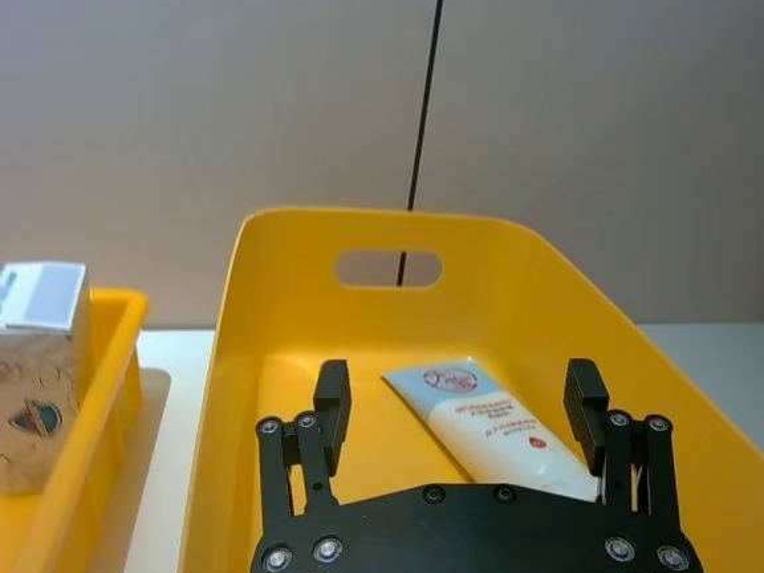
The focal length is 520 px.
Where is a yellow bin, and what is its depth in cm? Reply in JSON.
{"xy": [267, 299], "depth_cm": 35.6}
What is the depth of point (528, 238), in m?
0.378
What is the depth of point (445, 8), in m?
0.341
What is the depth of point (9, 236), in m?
0.343
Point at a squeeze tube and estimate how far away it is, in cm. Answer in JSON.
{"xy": [494, 429], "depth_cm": 30.3}
